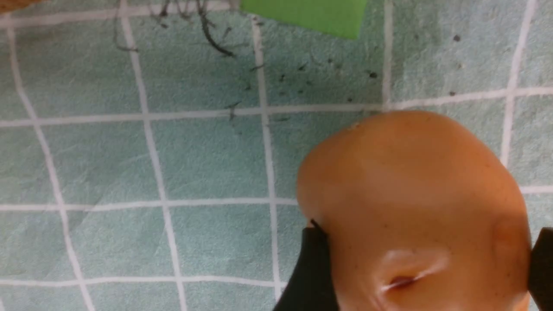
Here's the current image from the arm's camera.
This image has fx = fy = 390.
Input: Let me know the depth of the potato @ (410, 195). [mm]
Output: 99 mm.
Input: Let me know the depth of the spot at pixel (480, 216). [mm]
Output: 99 mm.
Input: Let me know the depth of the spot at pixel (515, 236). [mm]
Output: 102 mm.
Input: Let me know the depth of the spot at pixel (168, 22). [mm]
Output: 141 mm.
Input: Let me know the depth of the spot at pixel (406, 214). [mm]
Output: 98 mm.
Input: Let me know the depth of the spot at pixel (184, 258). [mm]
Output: 173 mm.
